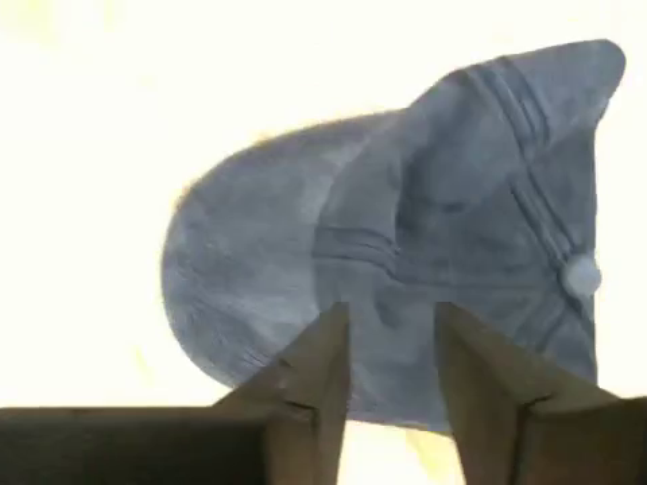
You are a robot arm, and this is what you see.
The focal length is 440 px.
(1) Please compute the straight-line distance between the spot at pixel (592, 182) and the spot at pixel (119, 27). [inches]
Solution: Around 10.8 inches
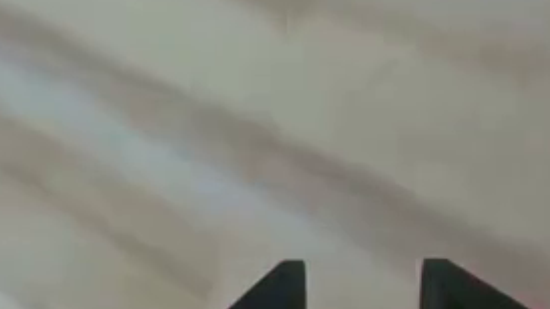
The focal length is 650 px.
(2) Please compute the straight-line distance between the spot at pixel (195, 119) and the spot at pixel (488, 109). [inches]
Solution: Around 4.0 inches
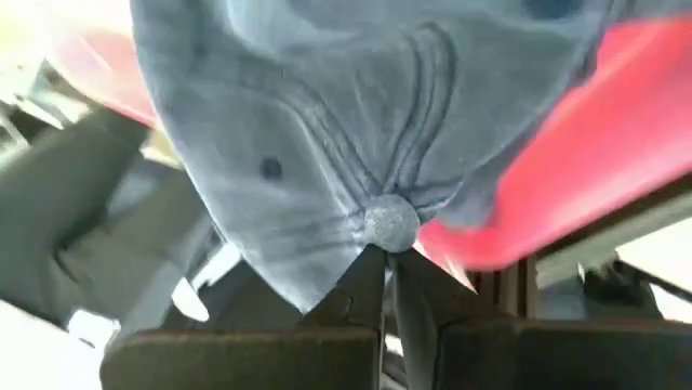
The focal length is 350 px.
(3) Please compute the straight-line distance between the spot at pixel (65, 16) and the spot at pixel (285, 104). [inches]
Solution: Around 4.8 inches
